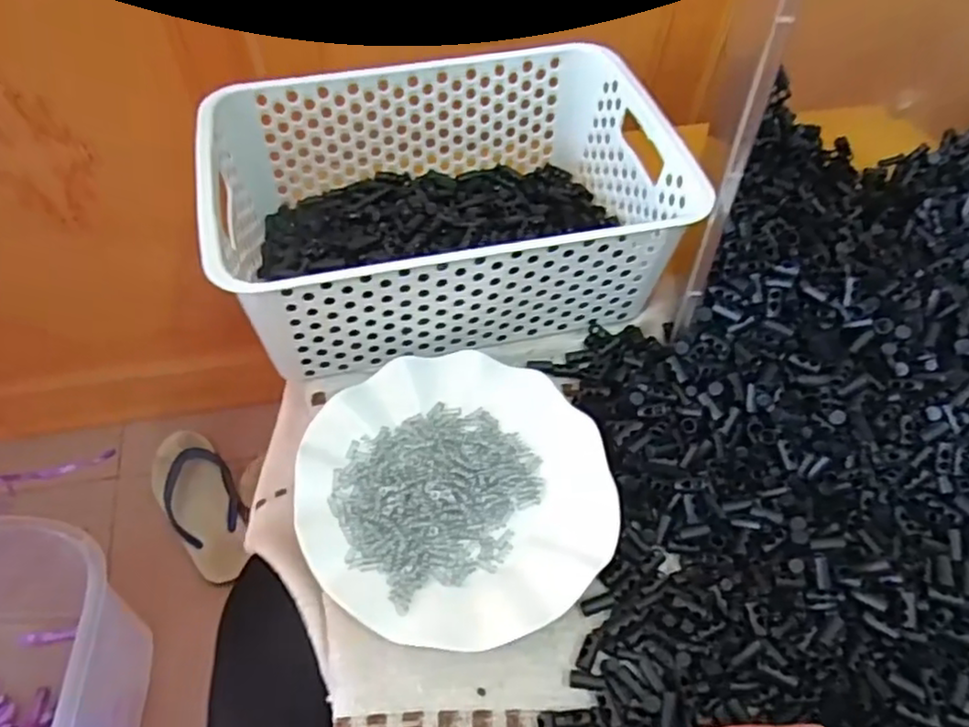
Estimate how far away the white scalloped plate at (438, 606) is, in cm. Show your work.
Endpoints: (294, 500), (619, 500)
Real span ~ 19.7 cm
Span in pixels = 619 - 294 = 325 px
Focal length ~ 680 px
Depth = focal length * real span / span in pixels = 680 * 19.7 / 325 = 41.2 cm
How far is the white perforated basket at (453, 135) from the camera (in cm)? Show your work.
Endpoints: (200, 250), (714, 187)
Real span ~ 37.2 cm
Span in pixels = sqrt((714 - 200)**2 + (250 - 187)**2) = 518 px
Depth = focal length * real span / span in pixels = 680 * 37.2 / 518 = 48.8 cm
